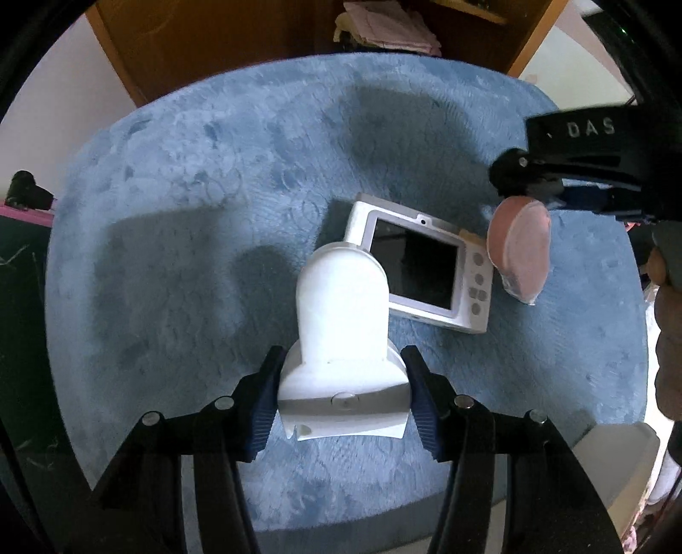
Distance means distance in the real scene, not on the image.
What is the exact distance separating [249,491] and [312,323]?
128 millimetres

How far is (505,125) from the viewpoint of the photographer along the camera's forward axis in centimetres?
18.5

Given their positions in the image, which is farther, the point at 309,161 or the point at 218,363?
the point at 309,161

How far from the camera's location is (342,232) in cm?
14.8

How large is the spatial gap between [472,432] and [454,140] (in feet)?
0.655

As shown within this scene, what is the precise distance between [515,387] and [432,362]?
0.229 feet

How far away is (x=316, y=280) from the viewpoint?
0.072m

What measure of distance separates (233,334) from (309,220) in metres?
0.077

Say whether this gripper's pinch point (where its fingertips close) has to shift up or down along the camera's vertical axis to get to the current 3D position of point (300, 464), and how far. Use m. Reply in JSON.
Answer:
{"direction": "down", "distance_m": 0.065}

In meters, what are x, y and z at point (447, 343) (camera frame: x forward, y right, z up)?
(0.140, 0.061, -0.034)

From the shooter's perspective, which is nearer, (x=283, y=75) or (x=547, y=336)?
(x=547, y=336)

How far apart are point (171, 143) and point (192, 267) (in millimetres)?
114

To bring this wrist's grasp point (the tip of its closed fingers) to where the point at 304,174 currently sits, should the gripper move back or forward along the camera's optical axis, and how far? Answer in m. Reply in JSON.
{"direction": "forward", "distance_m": 0.024}

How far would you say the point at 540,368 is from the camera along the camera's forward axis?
0.463 ft

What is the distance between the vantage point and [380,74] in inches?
7.21

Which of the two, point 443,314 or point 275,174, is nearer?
point 443,314

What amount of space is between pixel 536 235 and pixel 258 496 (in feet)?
0.686

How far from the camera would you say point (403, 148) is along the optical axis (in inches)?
6.48

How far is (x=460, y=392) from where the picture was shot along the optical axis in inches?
5.32

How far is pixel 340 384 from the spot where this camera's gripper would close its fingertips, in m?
0.049

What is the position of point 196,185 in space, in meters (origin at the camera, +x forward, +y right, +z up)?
(0.148, -0.098, 0.067)

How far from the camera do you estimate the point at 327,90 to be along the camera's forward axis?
17.3 centimetres

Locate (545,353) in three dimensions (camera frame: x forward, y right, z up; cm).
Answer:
(14.3, 14.7, -5.0)

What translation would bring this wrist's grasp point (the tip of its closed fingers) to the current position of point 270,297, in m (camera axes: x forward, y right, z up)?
(0.007, -0.039, 0.028)

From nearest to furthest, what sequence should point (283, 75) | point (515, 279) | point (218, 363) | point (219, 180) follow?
point (515, 279)
point (218, 363)
point (219, 180)
point (283, 75)

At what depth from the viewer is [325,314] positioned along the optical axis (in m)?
0.075

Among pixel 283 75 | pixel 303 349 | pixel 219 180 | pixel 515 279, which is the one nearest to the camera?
pixel 303 349
